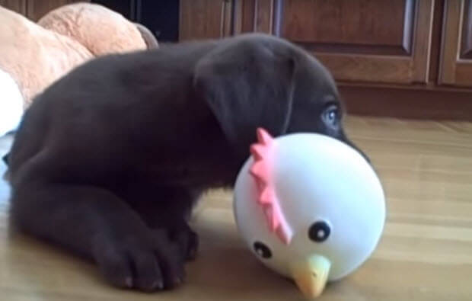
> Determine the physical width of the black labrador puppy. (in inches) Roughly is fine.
It measures about 6 inches.
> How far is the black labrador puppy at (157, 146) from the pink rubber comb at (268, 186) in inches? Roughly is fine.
The distance is about 5 inches.
